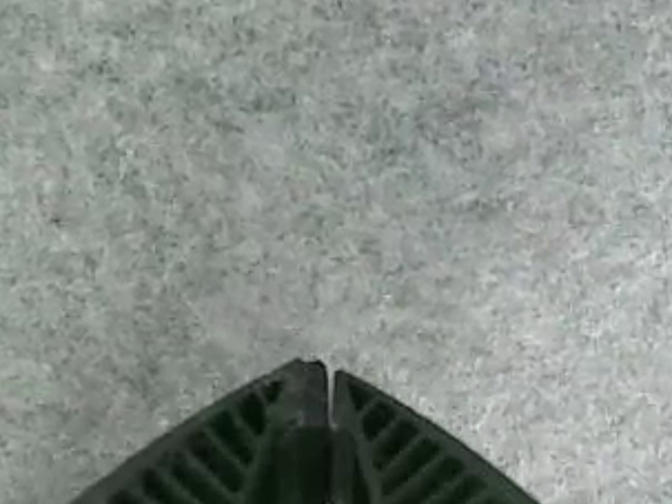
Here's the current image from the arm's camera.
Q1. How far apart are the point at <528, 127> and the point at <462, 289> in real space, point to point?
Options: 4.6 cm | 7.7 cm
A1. 4.6 cm

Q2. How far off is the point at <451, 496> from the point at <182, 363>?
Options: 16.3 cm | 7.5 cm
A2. 16.3 cm

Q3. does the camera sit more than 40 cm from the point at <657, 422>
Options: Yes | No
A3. No

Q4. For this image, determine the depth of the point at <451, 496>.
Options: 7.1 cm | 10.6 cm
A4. 10.6 cm

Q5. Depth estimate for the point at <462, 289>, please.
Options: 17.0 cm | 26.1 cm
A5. 26.1 cm

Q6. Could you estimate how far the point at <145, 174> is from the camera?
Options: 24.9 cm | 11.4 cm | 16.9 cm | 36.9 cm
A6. 24.9 cm

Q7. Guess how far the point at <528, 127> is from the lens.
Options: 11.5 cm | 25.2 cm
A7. 25.2 cm

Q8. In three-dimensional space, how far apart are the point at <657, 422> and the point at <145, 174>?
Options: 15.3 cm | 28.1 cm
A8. 15.3 cm

